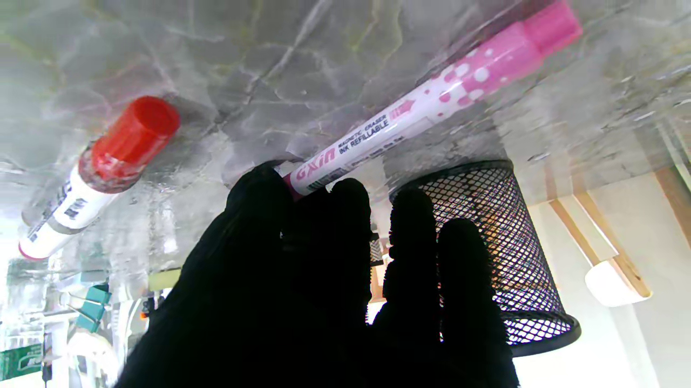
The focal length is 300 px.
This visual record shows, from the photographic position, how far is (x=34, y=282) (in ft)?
0.875

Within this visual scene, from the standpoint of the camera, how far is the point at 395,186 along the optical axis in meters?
0.185

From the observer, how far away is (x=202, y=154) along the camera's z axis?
10.0 cm

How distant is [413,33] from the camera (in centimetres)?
6.5

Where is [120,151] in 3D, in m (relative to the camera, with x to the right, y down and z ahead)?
(-0.051, -0.011, 0.068)

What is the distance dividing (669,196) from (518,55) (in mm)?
416

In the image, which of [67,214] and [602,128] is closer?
[67,214]

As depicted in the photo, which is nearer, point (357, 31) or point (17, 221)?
point (357, 31)

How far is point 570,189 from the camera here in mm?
345

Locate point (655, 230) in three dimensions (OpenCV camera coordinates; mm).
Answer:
(352, 37, 320)

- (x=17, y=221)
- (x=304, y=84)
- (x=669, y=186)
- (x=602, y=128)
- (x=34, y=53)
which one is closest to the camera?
(x=34, y=53)

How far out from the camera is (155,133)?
65 mm

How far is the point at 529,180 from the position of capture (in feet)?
0.819

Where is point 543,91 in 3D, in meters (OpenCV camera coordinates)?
(0.072, -0.037, 0.102)

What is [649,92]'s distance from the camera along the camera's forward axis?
0.120 metres

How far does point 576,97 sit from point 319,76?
0.338ft

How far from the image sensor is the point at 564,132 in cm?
14.8

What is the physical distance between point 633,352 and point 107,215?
1.583 ft

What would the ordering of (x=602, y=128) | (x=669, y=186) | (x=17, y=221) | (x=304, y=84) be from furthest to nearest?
(x=669, y=186)
(x=602, y=128)
(x=17, y=221)
(x=304, y=84)

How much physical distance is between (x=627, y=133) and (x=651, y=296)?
0.258 metres

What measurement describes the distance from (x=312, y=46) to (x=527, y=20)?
0.046 meters

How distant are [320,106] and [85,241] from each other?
17.6cm

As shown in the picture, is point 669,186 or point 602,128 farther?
point 669,186
